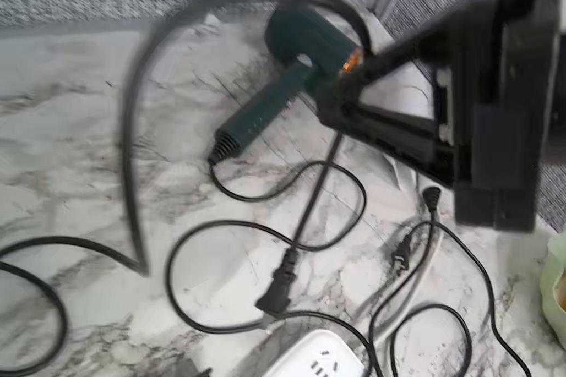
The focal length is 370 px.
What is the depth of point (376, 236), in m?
0.424
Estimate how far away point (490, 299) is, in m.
0.460
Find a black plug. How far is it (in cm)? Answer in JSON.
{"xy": [273, 302], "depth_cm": 33.2}
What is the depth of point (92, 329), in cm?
26.0
